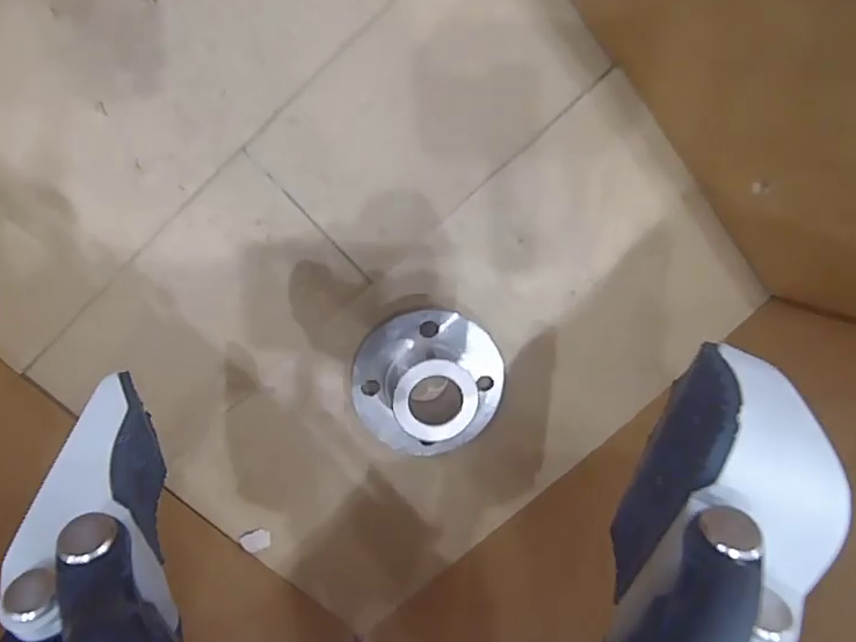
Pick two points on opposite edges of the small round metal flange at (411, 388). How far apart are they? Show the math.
Physical size ≈ 5.6 cm
Opposite edges: (358, 415), (496, 346)
Apparent size = √((496 - 358)² + (415 - 346)²) = 154 px
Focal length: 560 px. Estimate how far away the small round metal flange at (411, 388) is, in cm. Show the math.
Distance = focal length · physical size / apparent size = 560 · 5.6 / 154 = 20.4 cm
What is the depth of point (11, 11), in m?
0.158
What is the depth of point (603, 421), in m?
0.223
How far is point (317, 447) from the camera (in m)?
0.213
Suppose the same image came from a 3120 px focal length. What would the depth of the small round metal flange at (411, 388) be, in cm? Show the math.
Distance = focal length · physical size / apparent size = 3120 · 5.6 / 154 = 113.5 cm
